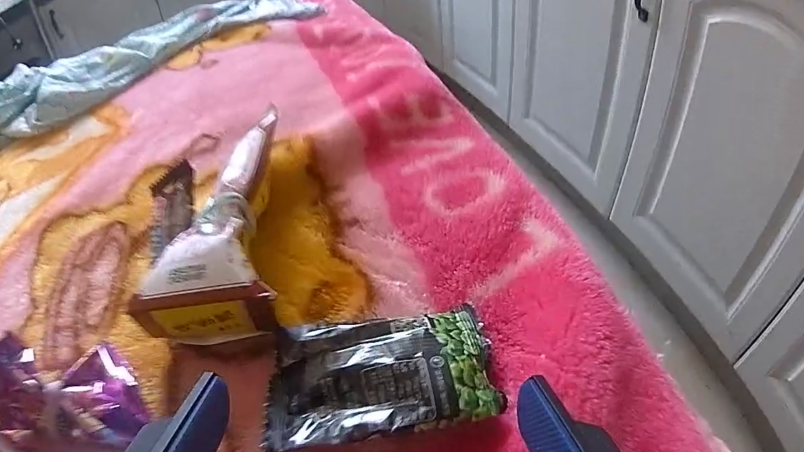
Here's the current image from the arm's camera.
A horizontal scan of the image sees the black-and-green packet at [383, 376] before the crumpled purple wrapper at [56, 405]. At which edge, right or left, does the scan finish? left
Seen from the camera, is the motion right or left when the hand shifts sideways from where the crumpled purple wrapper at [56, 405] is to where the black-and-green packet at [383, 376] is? right
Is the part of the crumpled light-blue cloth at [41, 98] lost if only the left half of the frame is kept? no
